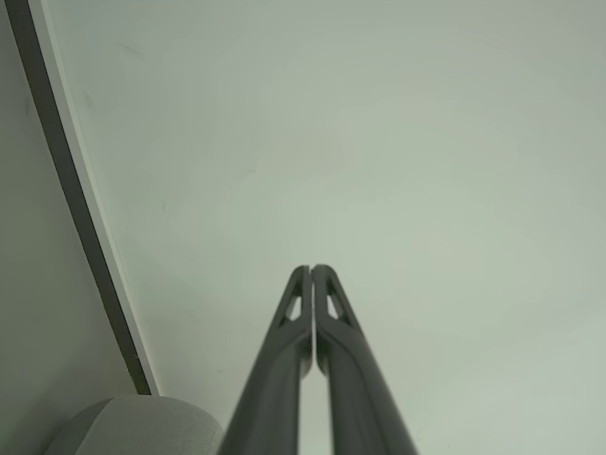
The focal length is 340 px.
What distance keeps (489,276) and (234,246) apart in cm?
55.3

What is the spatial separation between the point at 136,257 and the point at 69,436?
36.5 cm

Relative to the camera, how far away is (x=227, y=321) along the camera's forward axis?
79.7 centimetres

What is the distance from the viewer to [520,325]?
76.4cm

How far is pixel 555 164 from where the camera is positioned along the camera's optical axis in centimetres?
60.5

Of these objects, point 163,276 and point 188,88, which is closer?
point 188,88

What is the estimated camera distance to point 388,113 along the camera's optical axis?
1.930 ft

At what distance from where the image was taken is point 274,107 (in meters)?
0.591

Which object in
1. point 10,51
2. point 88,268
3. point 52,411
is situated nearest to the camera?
point 10,51

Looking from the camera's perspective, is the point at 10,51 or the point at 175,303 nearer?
the point at 10,51

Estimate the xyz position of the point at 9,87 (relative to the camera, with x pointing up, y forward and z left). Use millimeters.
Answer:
(231, 544, 480)

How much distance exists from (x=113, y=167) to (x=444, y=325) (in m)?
0.790

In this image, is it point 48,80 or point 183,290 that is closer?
point 48,80

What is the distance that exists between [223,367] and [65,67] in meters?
0.731

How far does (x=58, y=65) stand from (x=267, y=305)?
0.598 m

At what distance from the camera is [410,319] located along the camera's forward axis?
0.773 metres

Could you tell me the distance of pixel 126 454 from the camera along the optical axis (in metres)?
0.546

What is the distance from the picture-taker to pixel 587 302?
2.373ft

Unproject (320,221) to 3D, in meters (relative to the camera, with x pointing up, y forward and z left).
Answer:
(0.012, 0.678, -0.037)

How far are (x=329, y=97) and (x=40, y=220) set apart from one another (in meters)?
0.570

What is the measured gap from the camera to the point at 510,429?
3.015ft

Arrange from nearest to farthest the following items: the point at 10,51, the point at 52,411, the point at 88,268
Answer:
the point at 10,51
the point at 52,411
the point at 88,268

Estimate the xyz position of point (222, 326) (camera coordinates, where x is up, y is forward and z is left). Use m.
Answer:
(-0.242, 0.805, 0.195)
